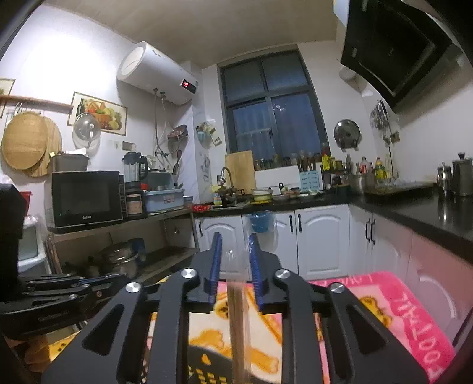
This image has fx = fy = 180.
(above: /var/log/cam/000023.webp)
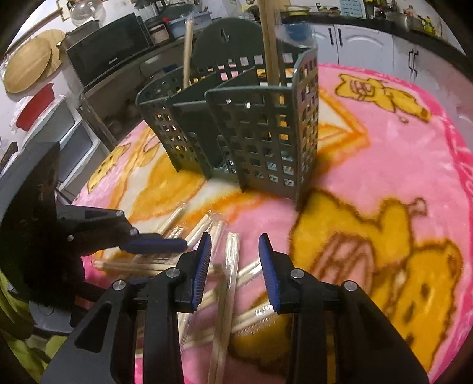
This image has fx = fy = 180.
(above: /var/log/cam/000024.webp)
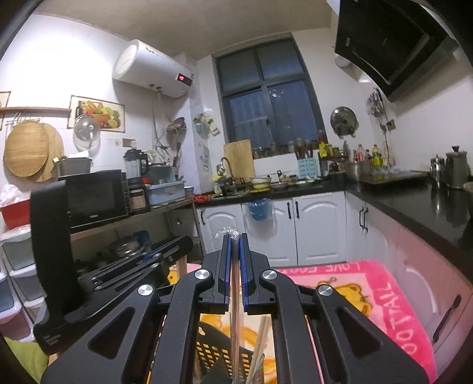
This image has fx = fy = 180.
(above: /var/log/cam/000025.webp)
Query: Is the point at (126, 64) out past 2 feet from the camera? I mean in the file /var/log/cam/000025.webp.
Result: Yep
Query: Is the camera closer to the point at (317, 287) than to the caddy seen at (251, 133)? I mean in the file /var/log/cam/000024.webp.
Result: Yep
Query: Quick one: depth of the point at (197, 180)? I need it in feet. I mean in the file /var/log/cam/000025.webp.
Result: 6 feet
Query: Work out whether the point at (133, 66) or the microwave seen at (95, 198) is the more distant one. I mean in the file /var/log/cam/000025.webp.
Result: The point at (133, 66)
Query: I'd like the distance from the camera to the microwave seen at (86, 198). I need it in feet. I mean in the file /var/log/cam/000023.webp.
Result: 2 feet
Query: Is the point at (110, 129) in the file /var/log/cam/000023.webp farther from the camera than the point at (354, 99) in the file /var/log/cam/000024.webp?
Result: Yep
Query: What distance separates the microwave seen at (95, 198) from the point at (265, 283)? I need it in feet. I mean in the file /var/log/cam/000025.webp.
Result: 3 feet
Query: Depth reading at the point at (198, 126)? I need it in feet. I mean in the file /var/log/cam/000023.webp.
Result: 6 feet
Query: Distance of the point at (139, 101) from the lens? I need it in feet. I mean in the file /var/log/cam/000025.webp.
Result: 5 feet
